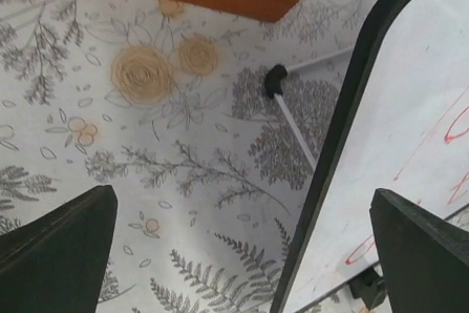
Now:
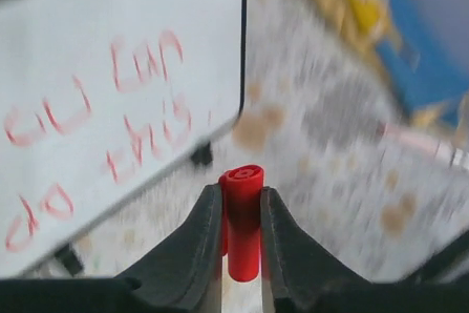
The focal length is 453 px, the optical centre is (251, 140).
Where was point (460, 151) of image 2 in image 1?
out of view
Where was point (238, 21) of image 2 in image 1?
out of view
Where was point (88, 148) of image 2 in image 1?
[465, 163]
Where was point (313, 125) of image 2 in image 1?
out of view
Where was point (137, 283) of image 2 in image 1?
on the gripper
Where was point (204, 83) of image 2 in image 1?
out of view
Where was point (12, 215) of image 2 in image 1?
hidden
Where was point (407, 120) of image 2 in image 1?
out of view
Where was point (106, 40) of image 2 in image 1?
out of view
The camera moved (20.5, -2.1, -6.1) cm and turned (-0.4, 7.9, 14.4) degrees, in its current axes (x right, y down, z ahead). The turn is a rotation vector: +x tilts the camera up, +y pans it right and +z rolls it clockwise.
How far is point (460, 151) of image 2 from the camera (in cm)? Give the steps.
Match in image 1: out of view, so can't triangulate
Estimated depth ≈ 23.7 cm
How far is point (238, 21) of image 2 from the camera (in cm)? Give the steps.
Match in image 1: out of view, so can't triangulate
Estimated depth ≈ 39.7 cm
